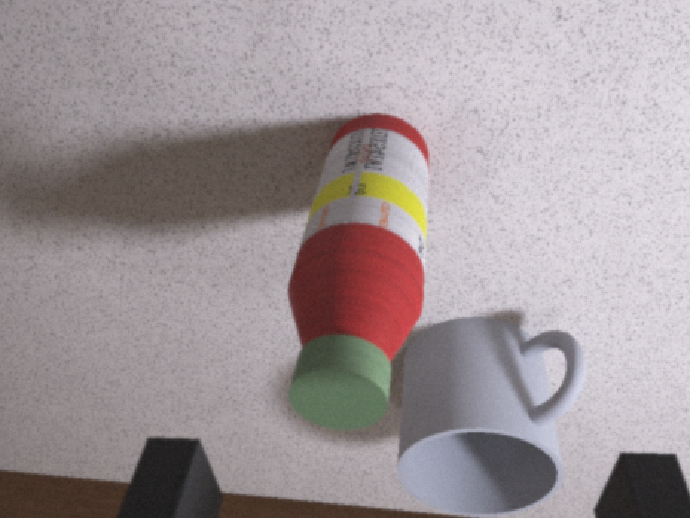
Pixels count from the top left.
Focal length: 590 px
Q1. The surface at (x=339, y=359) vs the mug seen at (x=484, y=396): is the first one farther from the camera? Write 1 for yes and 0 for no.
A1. 0

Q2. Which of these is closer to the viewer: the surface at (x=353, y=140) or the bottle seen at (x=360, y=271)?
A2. the bottle seen at (x=360, y=271)

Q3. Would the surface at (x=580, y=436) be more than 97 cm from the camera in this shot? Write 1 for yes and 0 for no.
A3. 0

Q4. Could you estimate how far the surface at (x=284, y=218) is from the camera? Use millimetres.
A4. 317 mm

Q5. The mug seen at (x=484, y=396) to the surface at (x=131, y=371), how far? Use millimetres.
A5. 251 mm

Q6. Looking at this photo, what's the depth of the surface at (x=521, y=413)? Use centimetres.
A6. 29.9 cm

